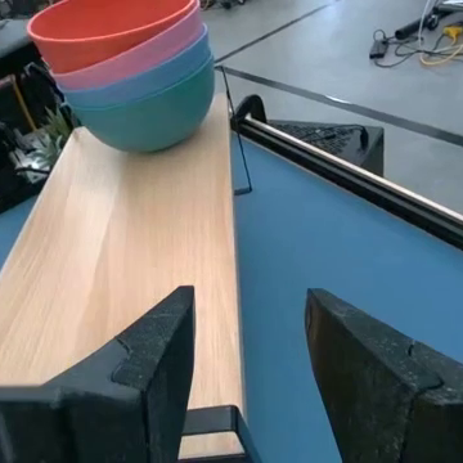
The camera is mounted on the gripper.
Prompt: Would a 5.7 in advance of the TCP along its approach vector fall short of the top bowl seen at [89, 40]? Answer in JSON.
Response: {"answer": true}

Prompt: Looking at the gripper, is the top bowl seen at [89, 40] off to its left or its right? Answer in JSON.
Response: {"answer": "left"}

